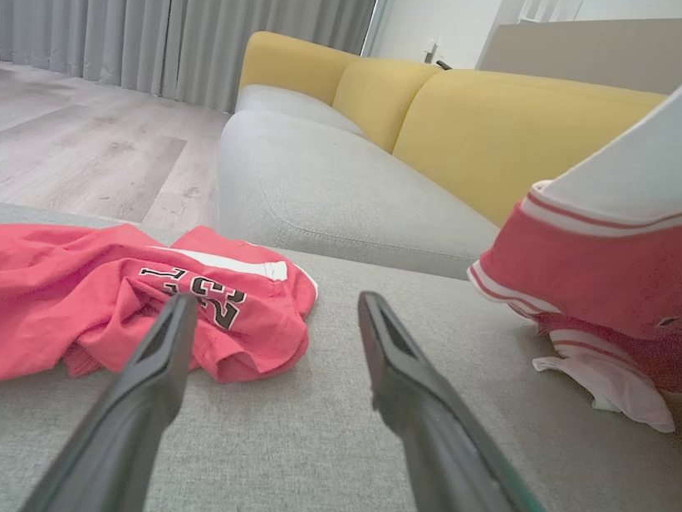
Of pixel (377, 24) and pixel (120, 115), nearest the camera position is pixel (120, 115).
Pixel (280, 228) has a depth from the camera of 0.63 metres.
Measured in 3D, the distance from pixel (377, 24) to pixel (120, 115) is 2.05 metres.
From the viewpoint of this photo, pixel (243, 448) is 0.19 metres away.
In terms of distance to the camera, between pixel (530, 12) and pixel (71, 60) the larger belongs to pixel (71, 60).
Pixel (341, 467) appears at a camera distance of 0.20 metres.
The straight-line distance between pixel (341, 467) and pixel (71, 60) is 3.86 metres.
